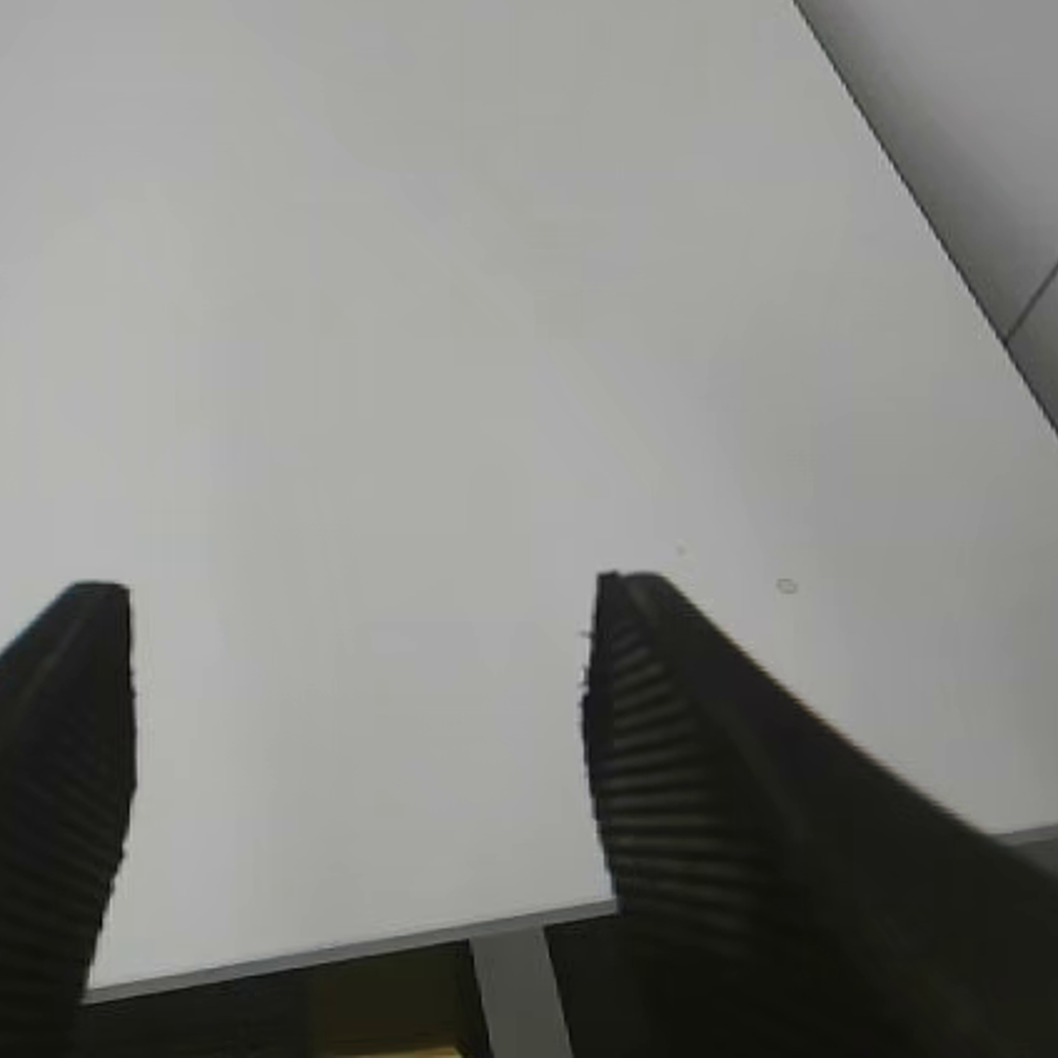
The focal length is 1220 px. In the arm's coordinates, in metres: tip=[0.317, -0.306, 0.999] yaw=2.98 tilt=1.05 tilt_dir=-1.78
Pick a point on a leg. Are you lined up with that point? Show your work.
Leg: at (510, 994)
Going straight down, the gripper lands at: (281, 1056)
Error right in the picture ≈ 0.075 m
Error up in the picture ≈ 0.029 m
Picture right, in the arm's axes = (cos(yaw), sin(yaw)) = (cos(2.98), sin(2.98)) = (-0.987, 0.161)
Picture up, in the arm's axes = (-sin(yaw), cos(yaw)) = (-0.161, -0.987)
Move = error right × picture right + error up × picture up = 0.075 × (-0.987, 0.161) + 0.029 × (-0.161, -0.987) = (-0.079, -0.017) m
Target = tip + move = (0.317, -0.306) + (-0.079, -0.017) = (0.238, -0.323) m
Distance to move = √((-0.079)² + (-0.017)²) = 0.081 m
Lined up (within 0.02 m)? 0.081 ≥ 0.02, so no
